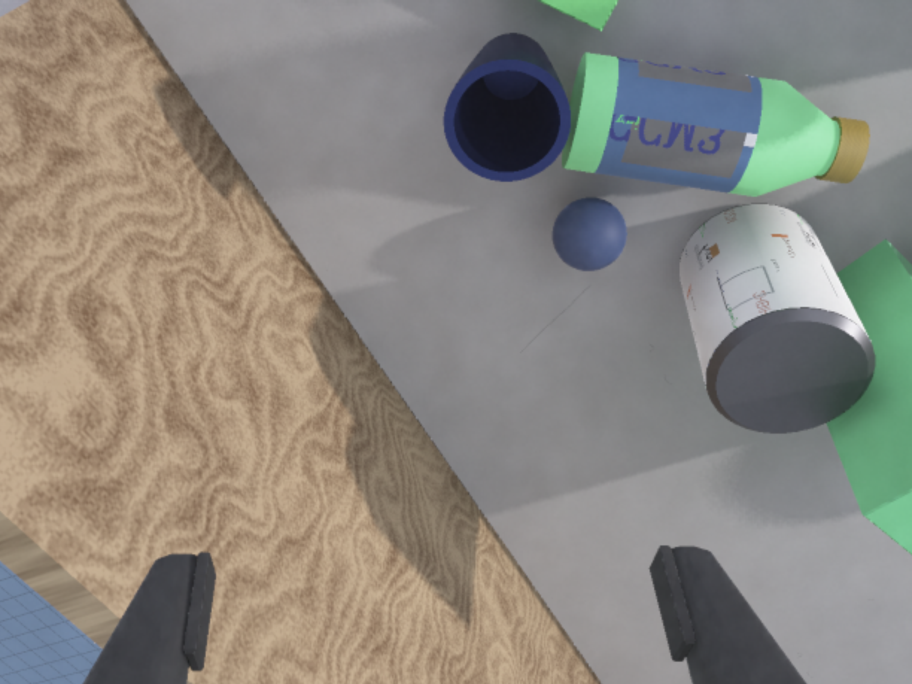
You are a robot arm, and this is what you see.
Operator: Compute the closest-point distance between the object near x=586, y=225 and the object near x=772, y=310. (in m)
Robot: about 0.037 metres
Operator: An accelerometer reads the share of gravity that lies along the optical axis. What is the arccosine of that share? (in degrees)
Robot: about 36 degrees
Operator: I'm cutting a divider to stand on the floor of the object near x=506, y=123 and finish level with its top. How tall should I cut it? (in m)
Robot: about 0.068 metres
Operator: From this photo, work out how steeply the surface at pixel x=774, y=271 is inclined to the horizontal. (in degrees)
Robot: about 90 degrees
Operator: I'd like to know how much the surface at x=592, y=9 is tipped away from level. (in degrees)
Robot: about 0 degrees
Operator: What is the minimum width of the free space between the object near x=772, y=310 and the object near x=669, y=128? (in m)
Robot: about 0.020 metres
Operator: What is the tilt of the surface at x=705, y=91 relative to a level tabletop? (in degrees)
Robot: about 59 degrees
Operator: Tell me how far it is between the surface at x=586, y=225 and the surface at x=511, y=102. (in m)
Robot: about 0.075 metres
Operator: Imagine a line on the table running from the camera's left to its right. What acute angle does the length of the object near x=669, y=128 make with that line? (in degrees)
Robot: about 8 degrees
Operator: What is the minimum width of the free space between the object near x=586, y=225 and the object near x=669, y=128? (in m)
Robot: about 0.022 metres
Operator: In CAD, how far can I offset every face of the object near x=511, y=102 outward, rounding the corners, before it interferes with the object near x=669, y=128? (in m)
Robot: about 0.006 metres
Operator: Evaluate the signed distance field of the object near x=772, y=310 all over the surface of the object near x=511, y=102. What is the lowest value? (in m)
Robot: about 0.107 metres
